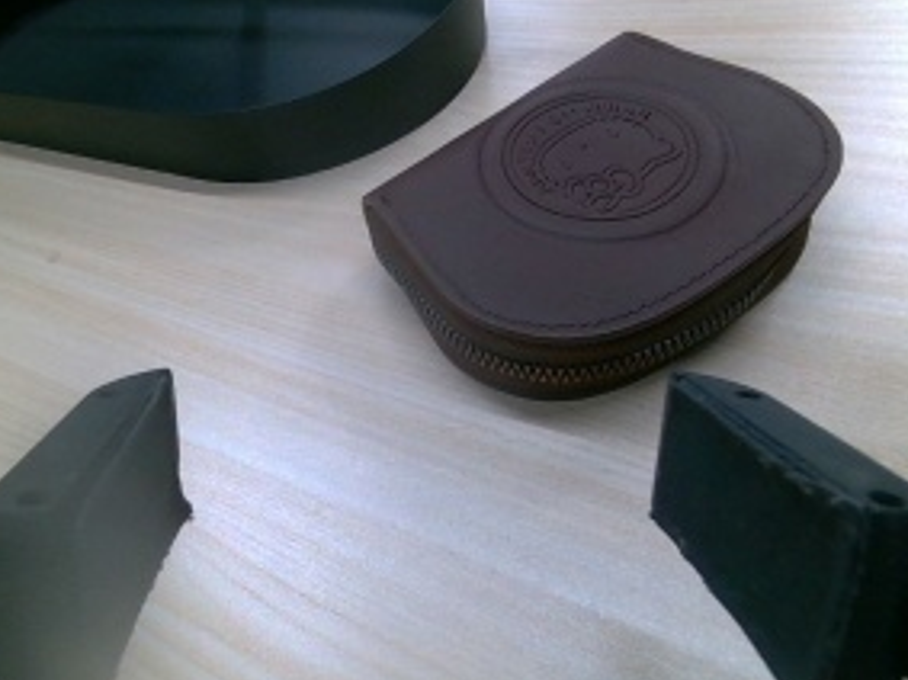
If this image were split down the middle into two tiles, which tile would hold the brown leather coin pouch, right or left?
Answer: right
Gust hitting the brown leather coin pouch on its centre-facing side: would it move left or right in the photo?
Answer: right
